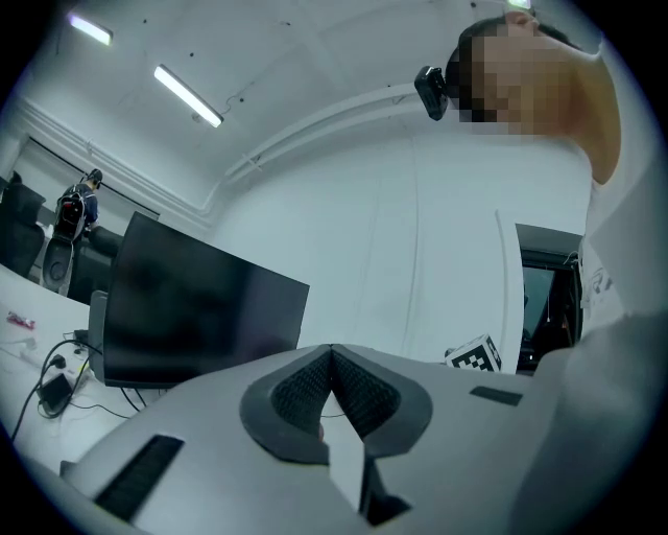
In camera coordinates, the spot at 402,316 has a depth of 78.3 centimeters.
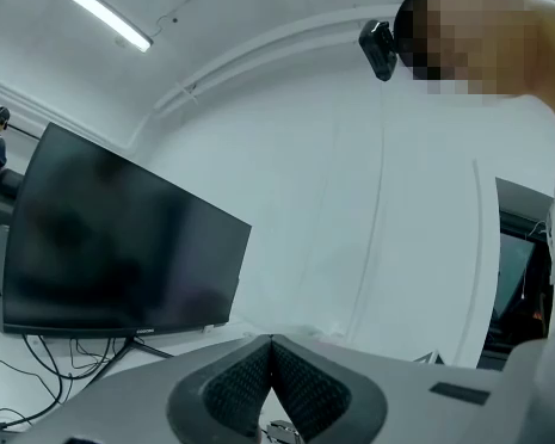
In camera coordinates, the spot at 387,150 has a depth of 89.7 centimeters.
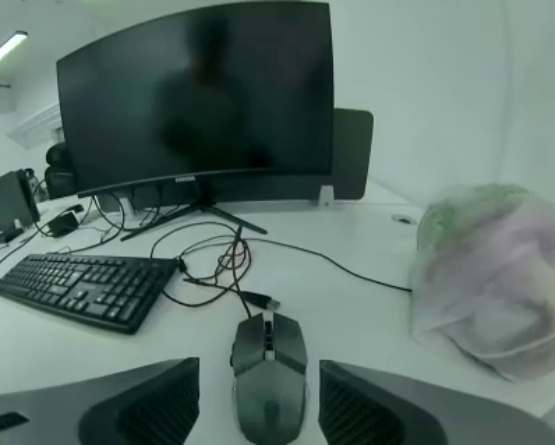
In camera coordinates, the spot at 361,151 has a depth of 54.0 centimeters.
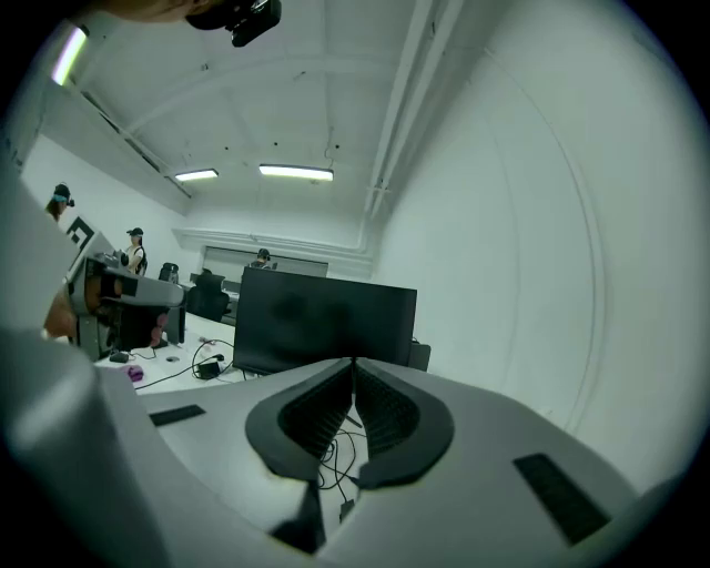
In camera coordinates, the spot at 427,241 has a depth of 133.6 centimeters.
